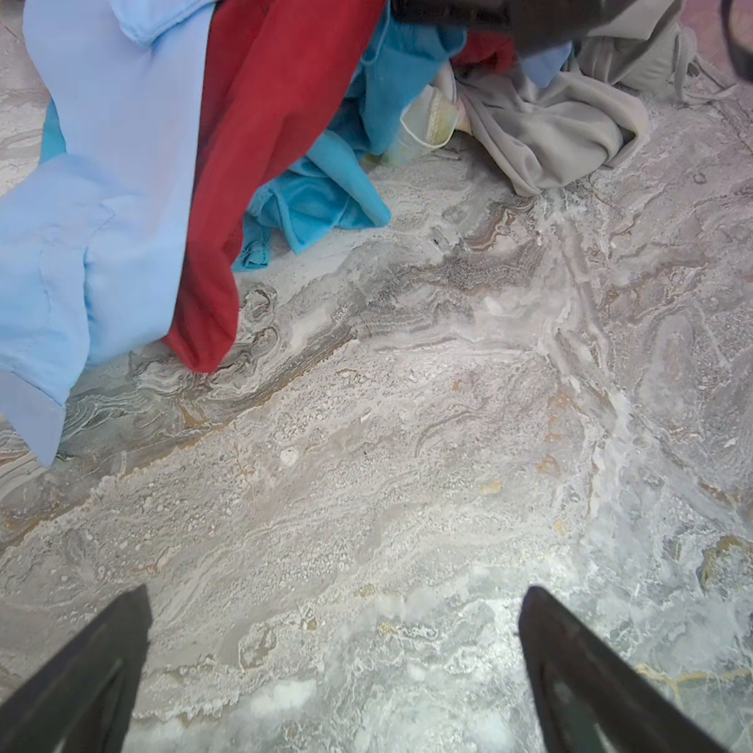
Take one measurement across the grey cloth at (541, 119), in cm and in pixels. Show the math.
Real size ≈ 11.5 cm
Opposite edges: (479, 140), (625, 92)
Size in pixels = sqrt((625 - 479)^2 + (140 - 92)^2) = 154 px
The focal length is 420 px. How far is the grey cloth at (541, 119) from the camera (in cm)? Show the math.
Distance = focal length * real size / size in pixels = 420 * 11.5 / 154 = 31.4 cm
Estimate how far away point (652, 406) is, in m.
0.294
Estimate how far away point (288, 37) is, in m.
0.194
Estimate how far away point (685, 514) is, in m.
0.271
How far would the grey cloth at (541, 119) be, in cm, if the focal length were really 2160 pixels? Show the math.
Distance = focal length * real size / size in pixels = 2160 * 11.5 / 154 = 161.3 cm
